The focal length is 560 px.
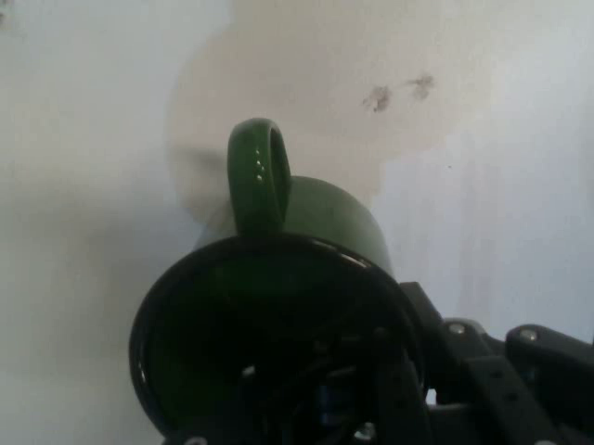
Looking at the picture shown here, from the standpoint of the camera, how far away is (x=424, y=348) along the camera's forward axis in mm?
148

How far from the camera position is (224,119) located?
0.266 metres

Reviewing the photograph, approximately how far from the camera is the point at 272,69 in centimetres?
26.4

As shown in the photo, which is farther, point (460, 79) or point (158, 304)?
point (460, 79)

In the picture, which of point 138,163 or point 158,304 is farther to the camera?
point 138,163

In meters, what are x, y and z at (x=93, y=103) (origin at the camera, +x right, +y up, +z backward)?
(-0.095, 0.055, -0.264)

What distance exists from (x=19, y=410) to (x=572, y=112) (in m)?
0.307

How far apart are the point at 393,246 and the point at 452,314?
4.7cm

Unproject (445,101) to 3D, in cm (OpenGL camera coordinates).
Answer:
(7.0, 5.7, -26.8)

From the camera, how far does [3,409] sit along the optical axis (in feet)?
0.927

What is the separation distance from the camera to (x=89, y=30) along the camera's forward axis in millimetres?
260

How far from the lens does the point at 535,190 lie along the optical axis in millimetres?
275

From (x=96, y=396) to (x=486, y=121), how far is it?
0.235 m

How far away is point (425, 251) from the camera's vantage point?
278 millimetres

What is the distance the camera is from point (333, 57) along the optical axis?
264 mm

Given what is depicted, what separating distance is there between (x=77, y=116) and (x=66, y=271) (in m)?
0.075
